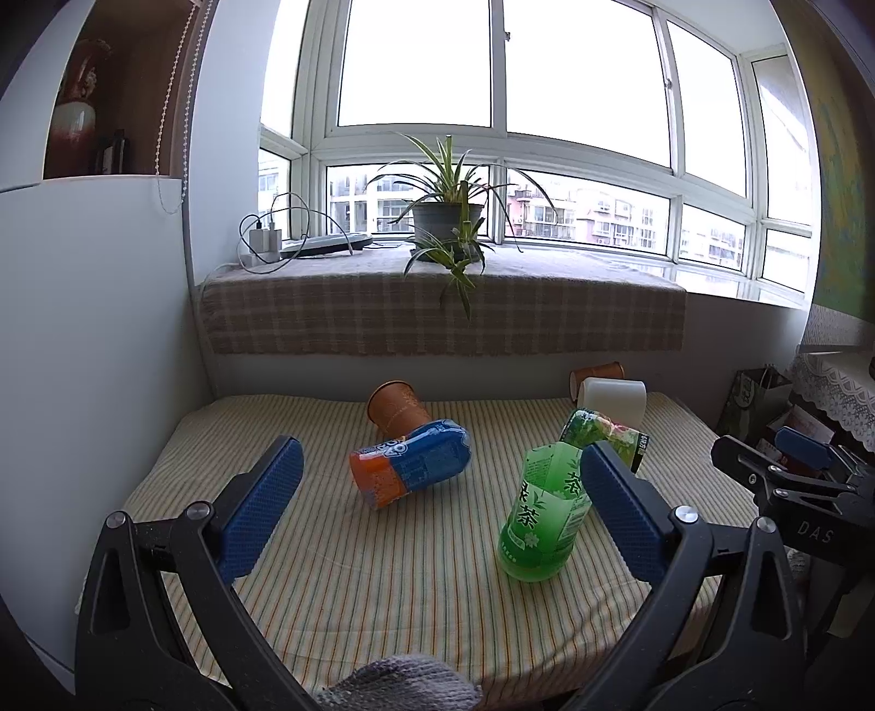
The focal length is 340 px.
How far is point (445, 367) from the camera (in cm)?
56.0
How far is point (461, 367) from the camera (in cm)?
56.1
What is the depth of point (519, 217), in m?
1.244
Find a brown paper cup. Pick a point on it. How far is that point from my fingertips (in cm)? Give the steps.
Where the fingertips would meet: pixel (438, 434), depth ≈ 13.1 cm
Brown paper cup: pixel (396, 411), depth ≈ 40.1 cm
Forward = object depth − fingertip depth = 40.1 − 13.1 = 27.0 cm
Right of the fingertips ≈ -5.0 cm
Down from the fingertips ≈ 4.3 cm
Distance = √(forward² + right² + down²) = √(27.0² + (-5.0)² + 4.3²) = 27.8 cm
